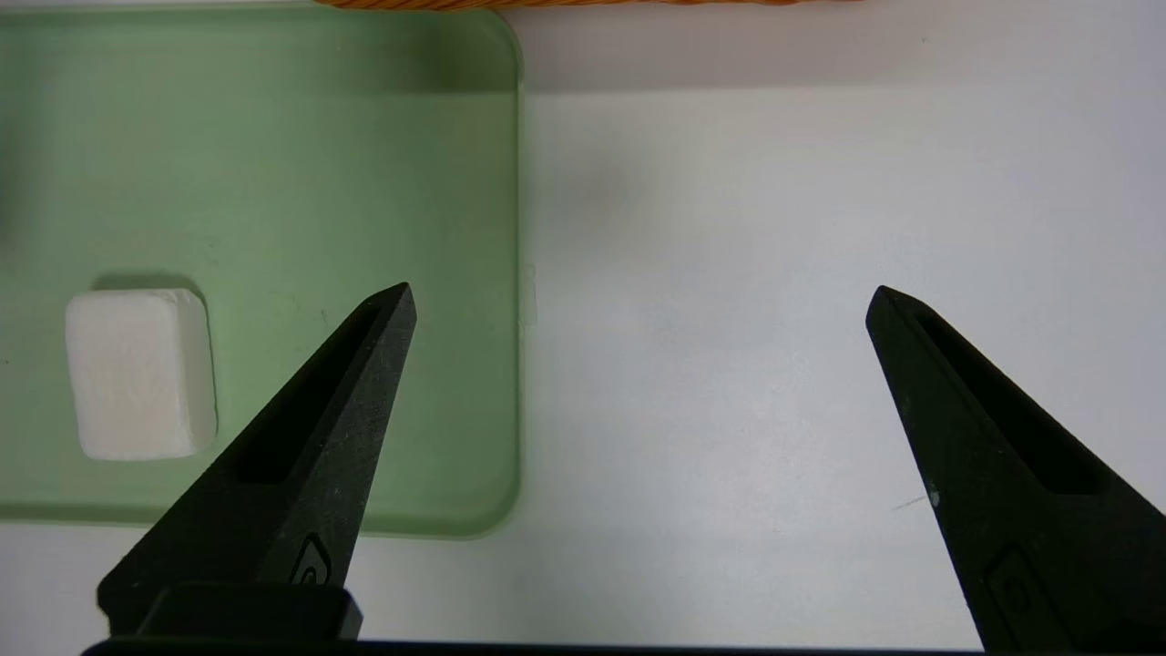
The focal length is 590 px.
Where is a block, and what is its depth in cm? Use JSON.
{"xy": [138, 373], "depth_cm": 29.0}
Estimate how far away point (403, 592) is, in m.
0.32
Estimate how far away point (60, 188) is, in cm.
31.4
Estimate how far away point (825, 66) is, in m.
0.29
